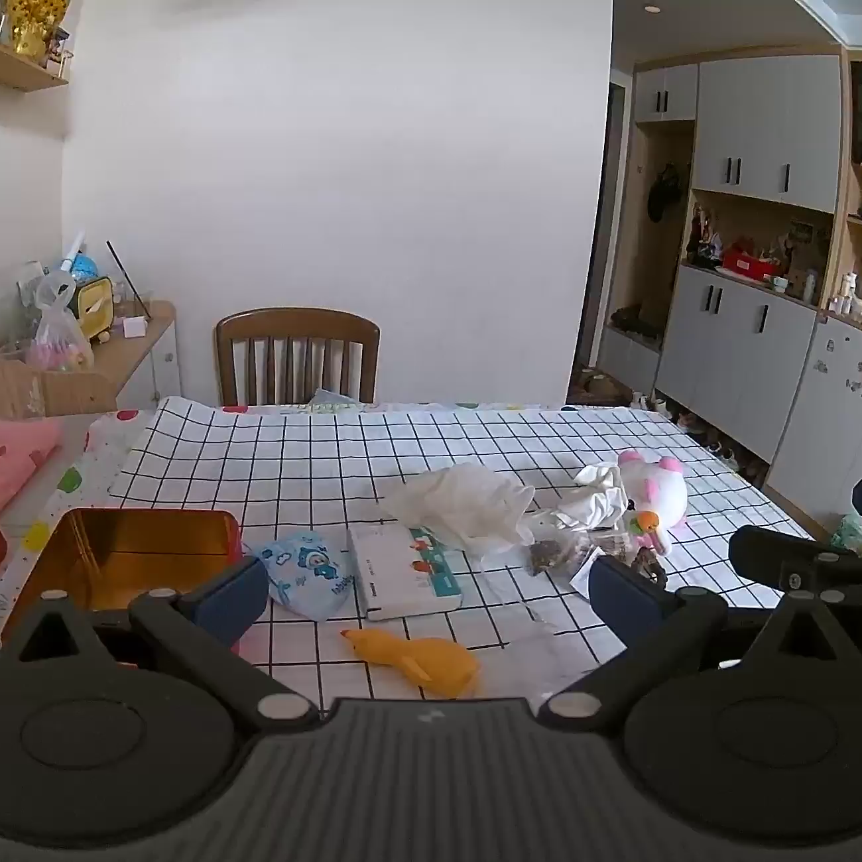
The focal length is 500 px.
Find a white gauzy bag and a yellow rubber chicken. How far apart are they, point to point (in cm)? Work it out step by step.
White gauzy bag: pixel (469, 507), depth ≈ 48.3 cm
Yellow rubber chicken: pixel (422, 660), depth ≈ 35.0 cm
Gap in the image plane ≈ 10.9 cm
Depth gap = 48.3 - 35.0 = 13.3 cm
Total distance = sqrt(gap in the image plane^2 + depth gap^2) = sqrt(10.9^2 + 13.3^2) = 17.2 cm
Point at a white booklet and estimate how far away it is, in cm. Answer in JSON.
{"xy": [402, 573], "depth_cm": 43.8}
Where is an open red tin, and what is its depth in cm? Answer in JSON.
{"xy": [124, 557], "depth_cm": 42.0}
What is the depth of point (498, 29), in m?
1.09
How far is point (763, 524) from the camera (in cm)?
58.3
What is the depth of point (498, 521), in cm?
47.6
